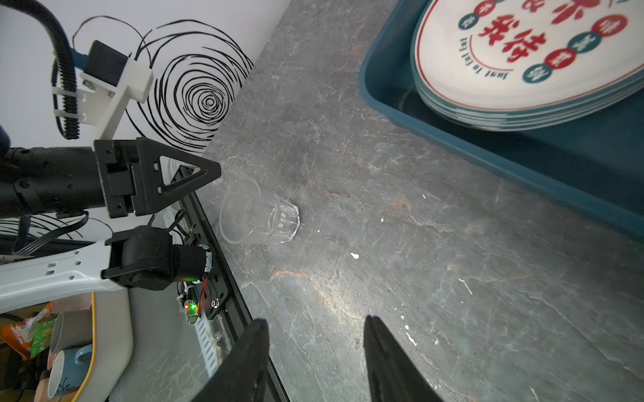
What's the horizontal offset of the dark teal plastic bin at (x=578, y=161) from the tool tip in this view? From here, 0.222 m to the right.
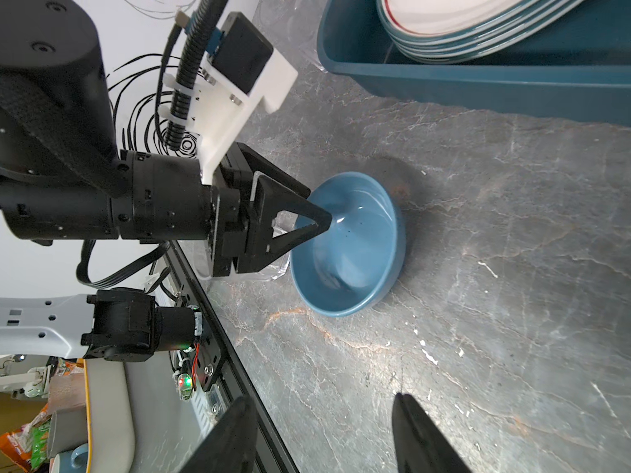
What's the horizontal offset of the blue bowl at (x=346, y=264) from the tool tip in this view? From here, 0.027 m to the right.
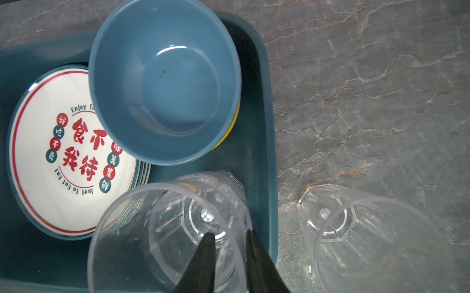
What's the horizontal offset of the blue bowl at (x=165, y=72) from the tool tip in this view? From here, 0.059 m to the left.
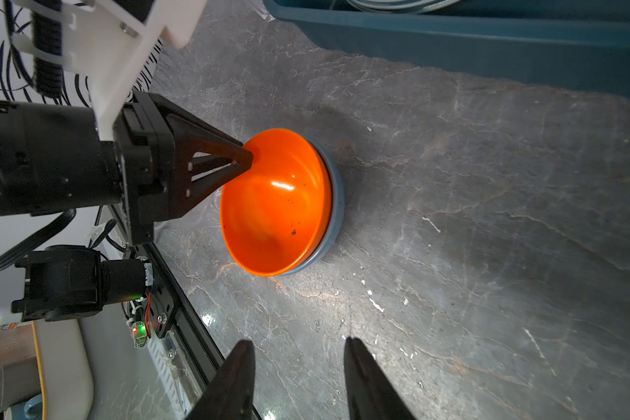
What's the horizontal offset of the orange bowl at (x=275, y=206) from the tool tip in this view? From here, 0.019 m to the left.
